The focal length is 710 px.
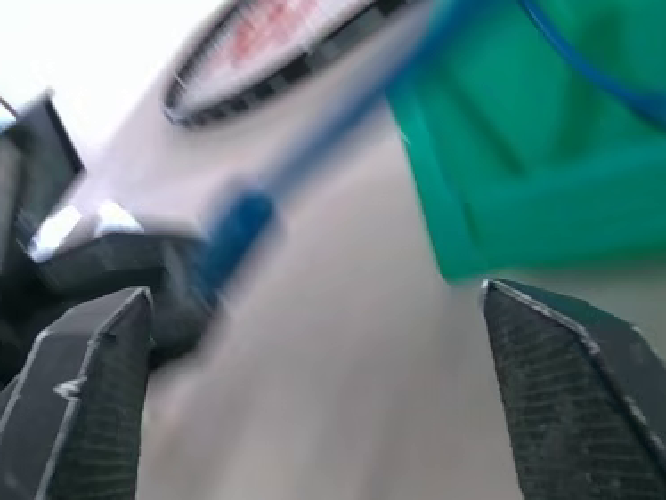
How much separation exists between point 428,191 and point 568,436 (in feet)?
0.47

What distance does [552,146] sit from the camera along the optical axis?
246 mm

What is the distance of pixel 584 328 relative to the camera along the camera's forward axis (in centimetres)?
8.0

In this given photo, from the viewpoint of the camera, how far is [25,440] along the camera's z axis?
0.202ft

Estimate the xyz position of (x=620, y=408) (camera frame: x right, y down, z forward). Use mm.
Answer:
(27, 15, 70)

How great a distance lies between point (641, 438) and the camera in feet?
0.22

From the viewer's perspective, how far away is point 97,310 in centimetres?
8.4

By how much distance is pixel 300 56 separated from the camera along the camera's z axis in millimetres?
501

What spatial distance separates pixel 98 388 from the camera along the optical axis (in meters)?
0.07

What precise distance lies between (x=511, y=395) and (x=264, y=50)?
53.0 cm

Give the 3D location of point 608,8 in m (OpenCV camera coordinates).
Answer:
(0.106, -0.095, 0.284)

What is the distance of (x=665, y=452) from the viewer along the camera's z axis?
0.214ft

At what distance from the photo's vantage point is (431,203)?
220 mm

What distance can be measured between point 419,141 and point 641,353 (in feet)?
0.47

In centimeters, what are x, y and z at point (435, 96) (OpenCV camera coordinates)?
(3.1, -4.7, 21.8)
